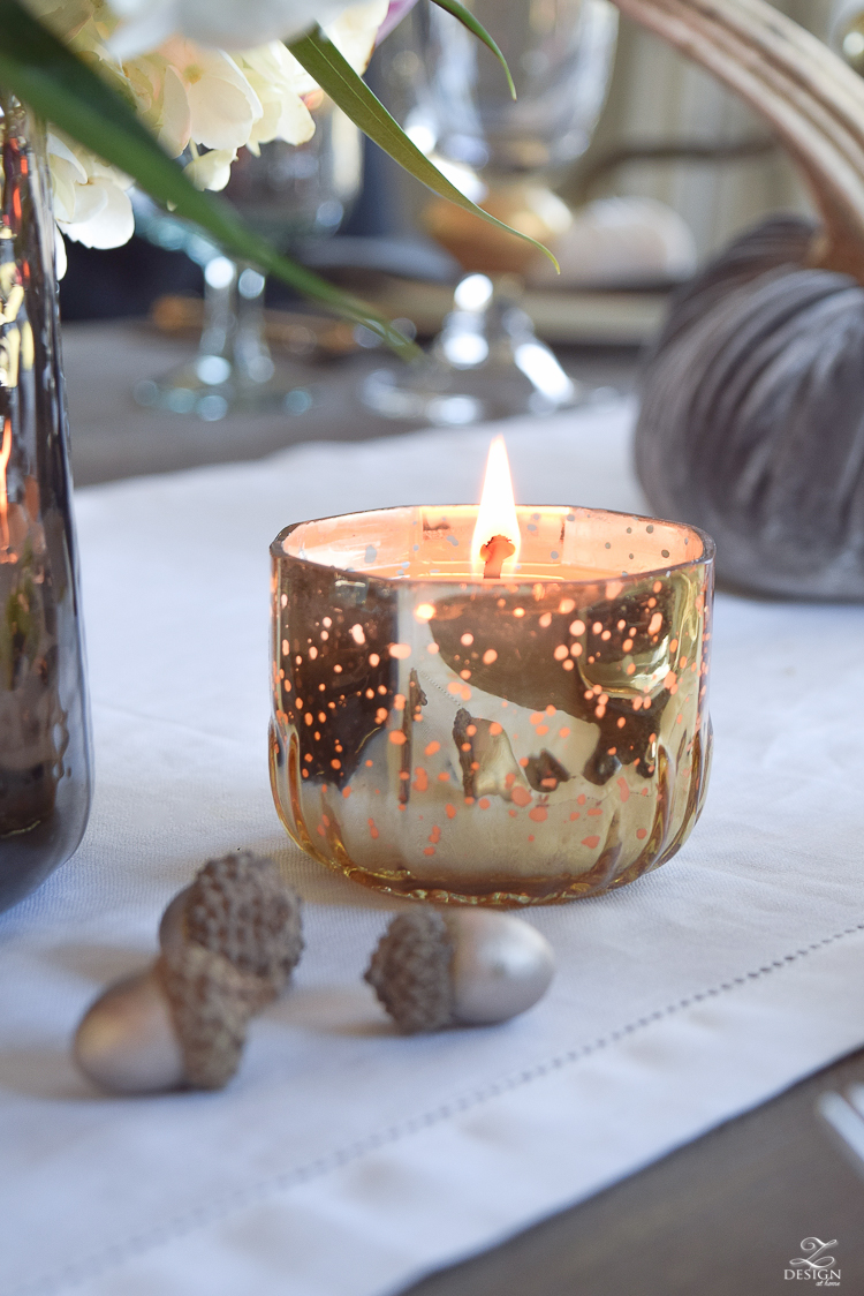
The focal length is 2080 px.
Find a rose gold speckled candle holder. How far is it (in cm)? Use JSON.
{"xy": [489, 700], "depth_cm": 39.6}
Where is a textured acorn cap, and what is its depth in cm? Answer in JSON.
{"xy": [240, 919], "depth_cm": 36.9}
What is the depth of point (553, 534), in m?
0.467
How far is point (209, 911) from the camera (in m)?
0.368
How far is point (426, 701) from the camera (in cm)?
39.7
